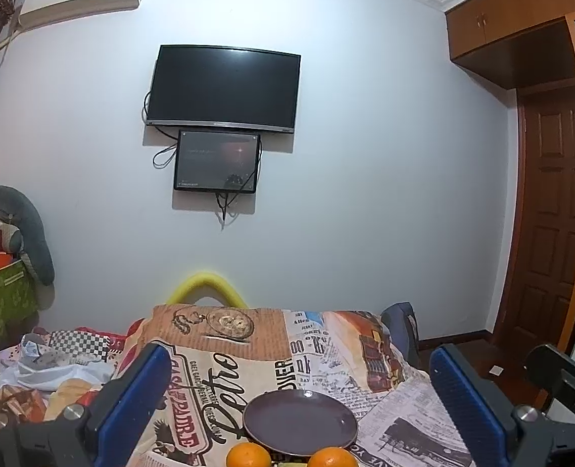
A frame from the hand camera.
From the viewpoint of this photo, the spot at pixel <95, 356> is seventy-nine centimetres away.
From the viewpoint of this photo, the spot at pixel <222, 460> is thirty-six centimetres away.
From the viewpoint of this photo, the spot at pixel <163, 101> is one hundred thirty-two centimetres away.
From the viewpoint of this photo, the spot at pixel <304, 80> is one hundred fifty-two centimetres away.
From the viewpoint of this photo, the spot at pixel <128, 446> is seven centimetres away.
